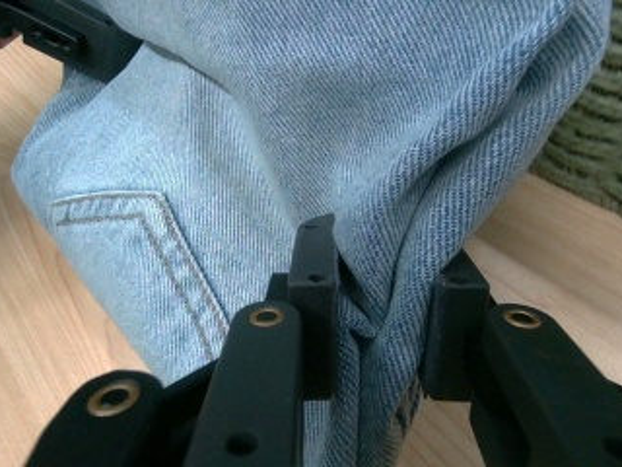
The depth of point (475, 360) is 7.7 cm.
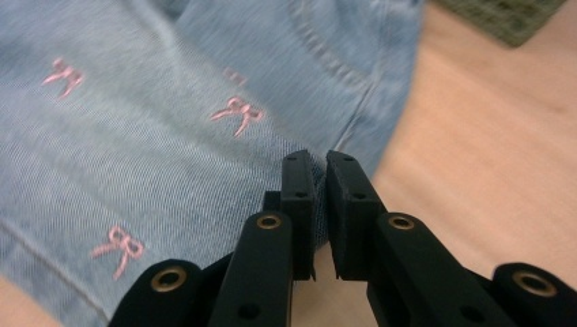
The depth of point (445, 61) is 19.6 cm.
